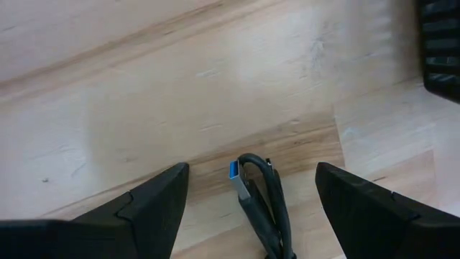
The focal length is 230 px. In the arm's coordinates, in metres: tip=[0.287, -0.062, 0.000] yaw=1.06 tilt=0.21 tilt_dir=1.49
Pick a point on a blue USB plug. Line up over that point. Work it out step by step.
Blue USB plug: at (253, 196)
Going straight down, the gripper lands at: (253, 172)
Offset right in the image ≈ -0.003 m
Offset up in the image ≈ -0.005 m
Image right, in the arm's axes = (cos(yaw), sin(yaw)) = (cos(1.06), sin(1.06)) = (0.489, 0.872)
Image up, in the arm's axes = (-sin(yaw), cos(yaw)) = (-0.872, 0.489)
Move = offset right × image right + offset up × image up = -0.003 × (0.489, 0.872) + (-0.005) × (-0.872, 0.489) = (0.003, -0.005) m
New position = tip + move = (0.287, -0.062) + (0.003, -0.005) = (0.290, -0.067) m
Distance to move = √(0.003² + (-0.005)²) = 0.006 m
Lined up already (within 0.02 m)? 0.006 < 0.02, so yes
